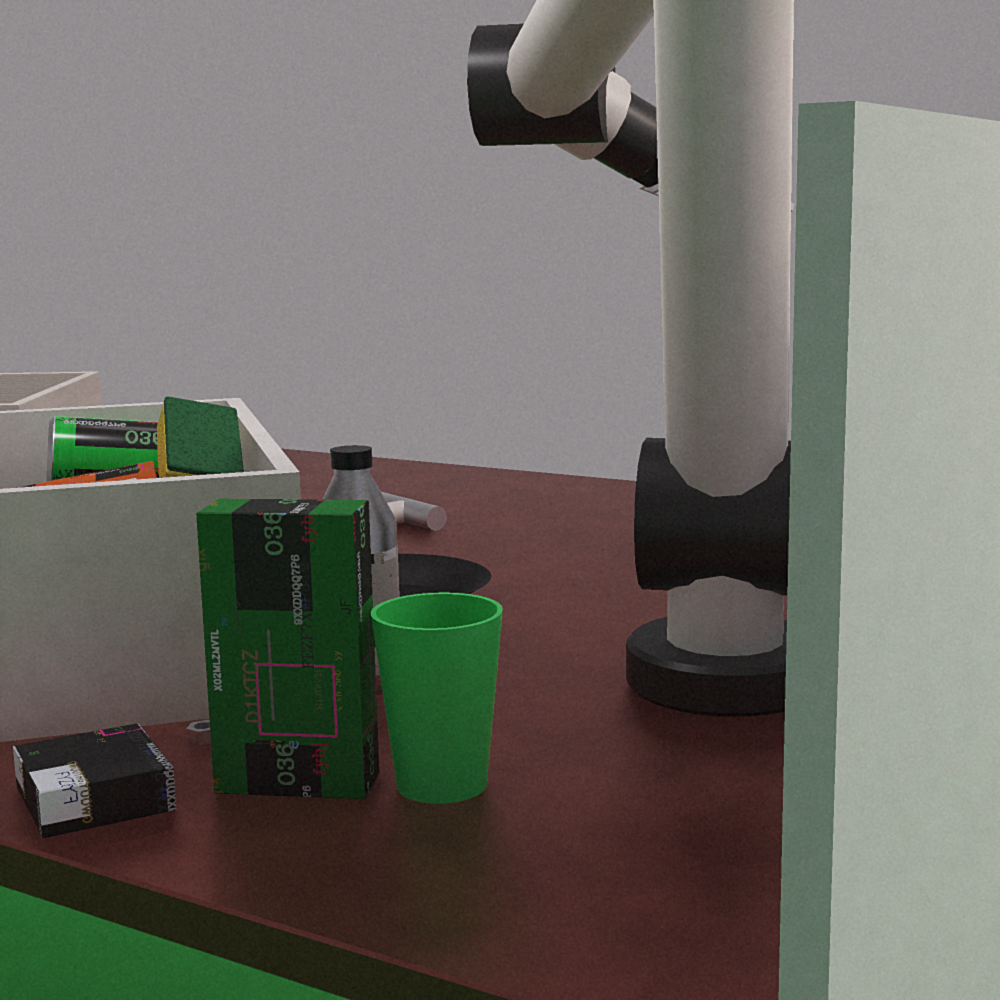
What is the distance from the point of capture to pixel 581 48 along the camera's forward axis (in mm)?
1130

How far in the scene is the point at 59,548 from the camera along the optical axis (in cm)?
96.2

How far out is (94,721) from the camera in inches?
39.00

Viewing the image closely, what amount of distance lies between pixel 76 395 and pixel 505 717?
0.737 meters

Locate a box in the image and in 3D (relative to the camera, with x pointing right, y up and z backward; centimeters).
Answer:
[93,779], at (-23.4, -16.1, -83.7)

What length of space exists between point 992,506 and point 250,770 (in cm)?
45.4

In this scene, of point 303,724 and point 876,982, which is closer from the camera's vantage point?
point 876,982

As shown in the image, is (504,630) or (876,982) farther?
(504,630)

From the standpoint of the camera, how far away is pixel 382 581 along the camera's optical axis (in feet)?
3.411

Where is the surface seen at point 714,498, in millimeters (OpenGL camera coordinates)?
(146, 1, -985)

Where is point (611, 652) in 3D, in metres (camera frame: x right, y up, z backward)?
(0.088, -0.120, -1.139)

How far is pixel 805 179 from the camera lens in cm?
50.6

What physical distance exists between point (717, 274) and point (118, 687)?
0.487 m

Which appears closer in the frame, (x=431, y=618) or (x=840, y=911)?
(x=840, y=911)

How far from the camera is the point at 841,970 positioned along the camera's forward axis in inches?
22.60

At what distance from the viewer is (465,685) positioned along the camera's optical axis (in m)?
0.844

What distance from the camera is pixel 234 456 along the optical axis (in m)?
1.136

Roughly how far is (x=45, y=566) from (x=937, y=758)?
584 millimetres
